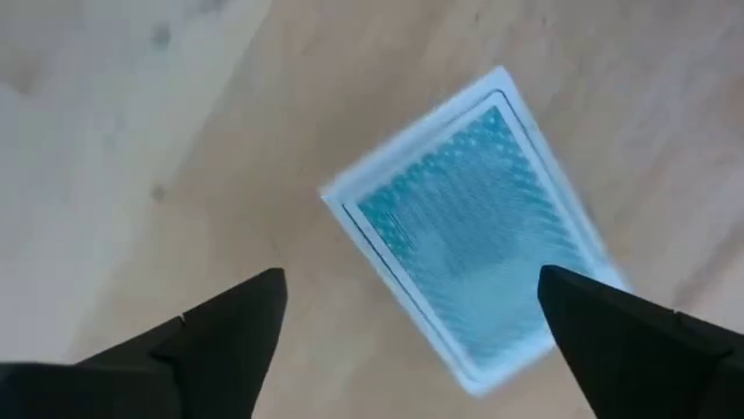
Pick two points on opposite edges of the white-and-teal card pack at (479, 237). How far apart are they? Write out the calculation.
Actual size ≈ 7.0 cm
Opposite edges: (396, 296), (566, 177)
Size in pixels = √((566 − 396)² + (296 − 177)²) = 208 px
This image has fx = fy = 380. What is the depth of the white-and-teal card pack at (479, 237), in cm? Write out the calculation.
Distance from the camera = focal length × actual size / size in pixels = 380 × 7.0 / 208 = 12.8 cm
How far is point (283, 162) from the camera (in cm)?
11.9
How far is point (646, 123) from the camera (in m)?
0.123
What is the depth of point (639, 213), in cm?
13.1
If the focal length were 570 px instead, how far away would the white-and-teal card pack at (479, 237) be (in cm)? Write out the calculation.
Distance from the camera = focal length × actual size / size in pixels = 570 × 7.0 / 208 = 19.2 cm
